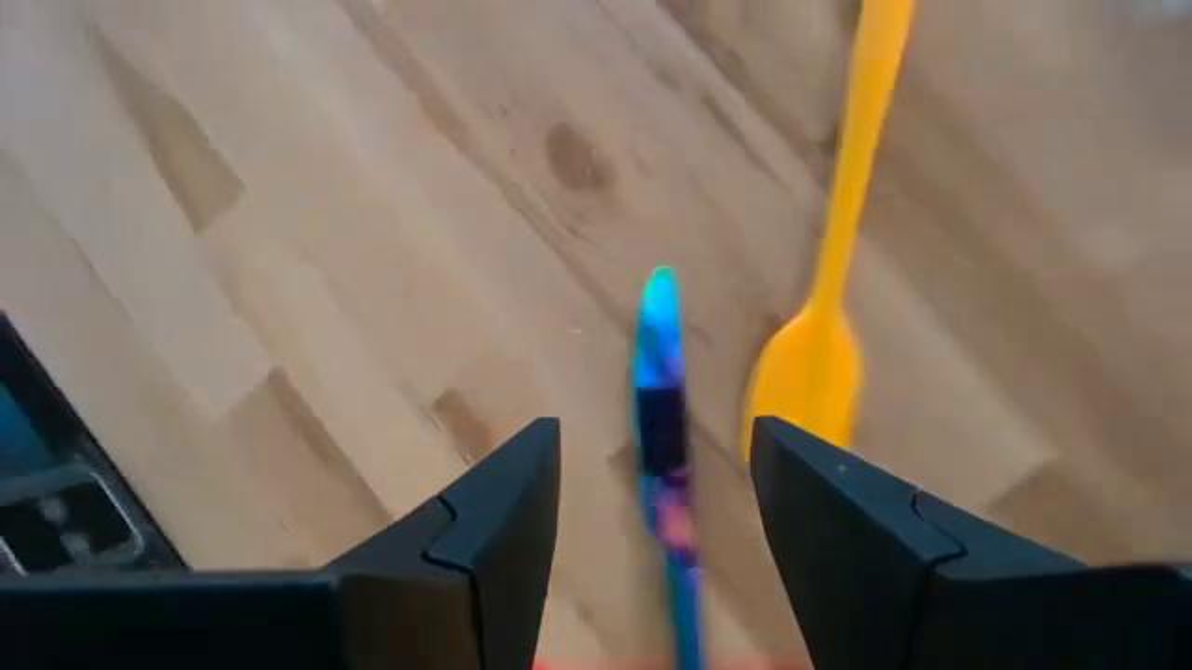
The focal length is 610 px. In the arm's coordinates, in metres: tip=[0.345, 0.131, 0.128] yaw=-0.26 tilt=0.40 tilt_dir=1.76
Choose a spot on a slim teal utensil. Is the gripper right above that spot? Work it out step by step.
Slim teal utensil: at (663, 432)
Going straight down, the gripper lands at: (696, 381)
Gap right in the picture ≈ -0.013 m
Gap up in the picture ≈ -0.020 m
Picture right, in the arm's axes = (cos(yaw), sin(yaw)) = (cos(-0.26), sin(-0.26)) = (0.966, -0.257)
Picture up, in the arm's axes = (-sin(yaw), cos(yaw)) = (0.257, 0.966)
Move = gap right × picture right + gap up × picture up = -0.013 × (0.966, -0.257) + (-0.020) × (0.257, 0.966) = (-0.018, -0.016) m
Target = tip + move = (0.345, 0.131) + (-0.018, -0.016) = (0.327, 0.115) m
Distance to move = √((-0.018)² + (-0.016)²) = 0.024 m
Lined up (within 0.02 m)? 0.024 ≥ 0.02, so no
